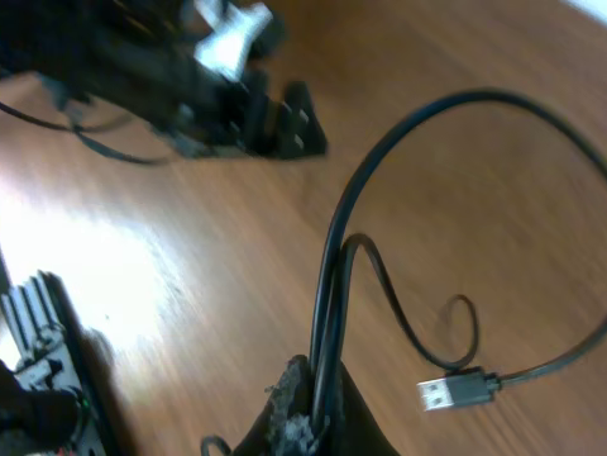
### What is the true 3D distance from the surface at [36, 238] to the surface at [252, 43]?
About 463 millimeters, straight-line.

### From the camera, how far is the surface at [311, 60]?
Around 577 millimeters.

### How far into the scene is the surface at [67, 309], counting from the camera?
Close to 543 millimeters.

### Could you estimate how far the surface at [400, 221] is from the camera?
456 millimeters, roughly.

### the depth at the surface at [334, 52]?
Around 570 millimeters.

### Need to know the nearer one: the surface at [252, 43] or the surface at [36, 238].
Pretty sure it's the surface at [252, 43].

